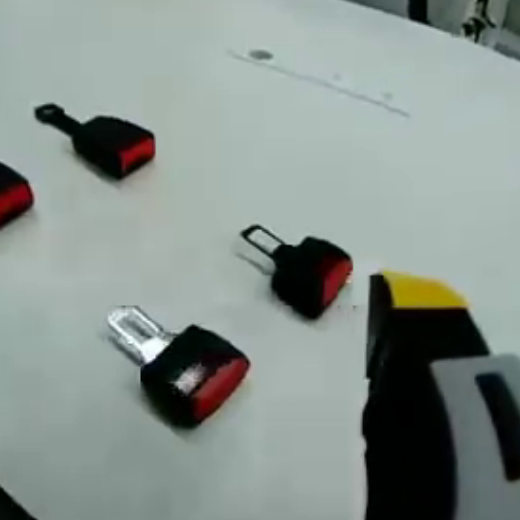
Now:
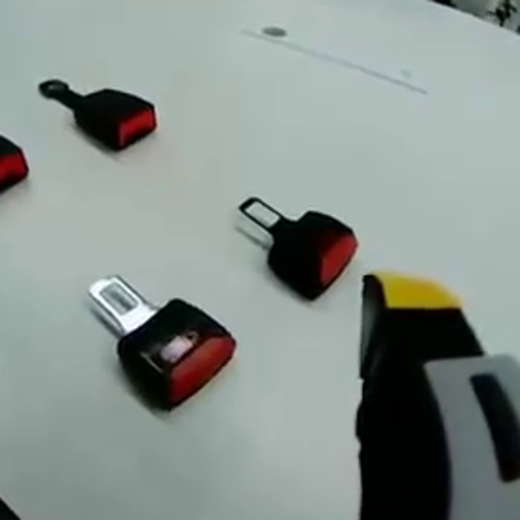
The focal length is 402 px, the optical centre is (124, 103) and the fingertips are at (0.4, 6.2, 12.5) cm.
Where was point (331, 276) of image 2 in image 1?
[330, 297]
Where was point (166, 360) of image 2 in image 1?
[188, 384]
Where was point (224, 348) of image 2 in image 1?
[240, 368]
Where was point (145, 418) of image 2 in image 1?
[167, 437]
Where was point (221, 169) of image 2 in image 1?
[219, 195]
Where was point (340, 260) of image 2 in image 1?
[339, 283]
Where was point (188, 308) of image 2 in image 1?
[204, 333]
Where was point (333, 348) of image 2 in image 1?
[335, 363]
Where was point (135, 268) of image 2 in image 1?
[147, 297]
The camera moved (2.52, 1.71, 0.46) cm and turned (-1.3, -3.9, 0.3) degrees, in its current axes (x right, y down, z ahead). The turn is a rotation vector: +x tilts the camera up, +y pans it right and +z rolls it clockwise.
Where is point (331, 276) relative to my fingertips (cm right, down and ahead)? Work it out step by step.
Match in image 1: (330, 297)
Lens distortion: too large to triangulate
Depth ≈ 20.6 cm
Right of the camera ≈ 12.7 cm
Down from the camera ≈ 10.6 cm
From the fingertips = (right, down, depth) - fingertips = (12.7, 10.6, 20.6) - (0.4, 6.2, 12.5) = (12.3, 4.4, 8.1) cm
Between the fingers? no
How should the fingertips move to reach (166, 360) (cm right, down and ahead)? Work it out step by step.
Match in image 1: (188, 384)
Lens distortion: too large to triangulate
Depth ≈ 16.2 cm
Right of the camera ≈ 2.0 cm
Down from the camera ≈ 12.2 cm
From the fingertips = (right, down, depth) - fingertips = (2.0, 12.2, 16.2) - (0.4, 6.2, 12.5) = (1.6, 6.0, 3.7) cm
Between the fingers? no
